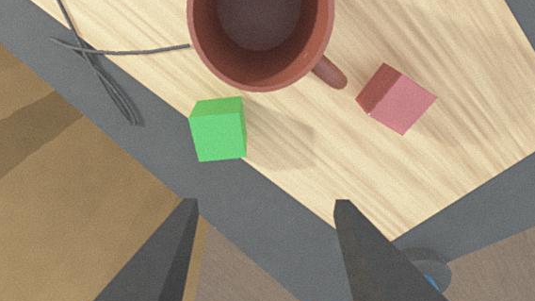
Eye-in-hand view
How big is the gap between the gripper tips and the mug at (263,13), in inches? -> 6.4 in
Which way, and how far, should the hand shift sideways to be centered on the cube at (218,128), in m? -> 0.036 m left
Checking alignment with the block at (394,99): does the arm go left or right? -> Right
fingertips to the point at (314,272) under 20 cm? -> Nope
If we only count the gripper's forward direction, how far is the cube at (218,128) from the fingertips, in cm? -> 10.9 cm
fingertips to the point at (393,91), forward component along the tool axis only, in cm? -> 11.4 cm
